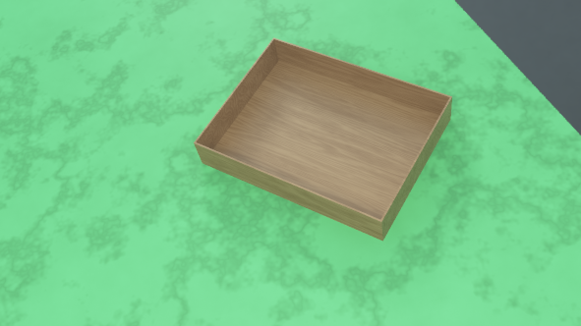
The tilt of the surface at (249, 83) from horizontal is 90 degrees.
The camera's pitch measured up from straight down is 35 degrees.
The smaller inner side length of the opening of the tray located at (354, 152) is 16.0 centimetres.
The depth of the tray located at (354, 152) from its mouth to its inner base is 3.6 centimetres.
